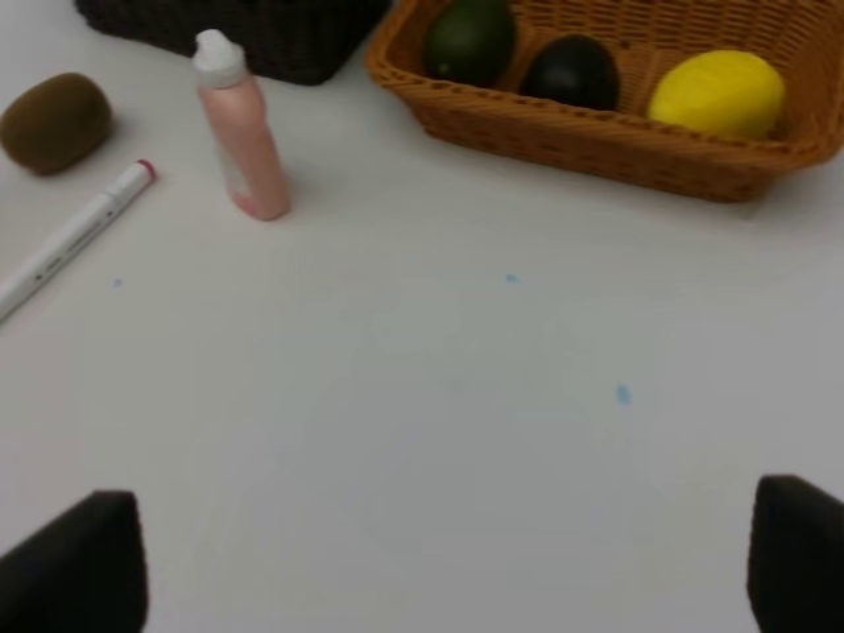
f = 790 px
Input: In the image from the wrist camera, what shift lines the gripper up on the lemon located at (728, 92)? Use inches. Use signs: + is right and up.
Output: [6.9, 0.7]
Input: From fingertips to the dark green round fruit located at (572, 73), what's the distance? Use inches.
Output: 16.7
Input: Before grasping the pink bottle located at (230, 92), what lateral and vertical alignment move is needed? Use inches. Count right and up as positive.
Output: [-4.5, 0.8]
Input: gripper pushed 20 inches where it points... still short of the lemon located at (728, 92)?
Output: No.
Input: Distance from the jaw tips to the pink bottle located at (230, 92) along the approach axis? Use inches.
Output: 15.0
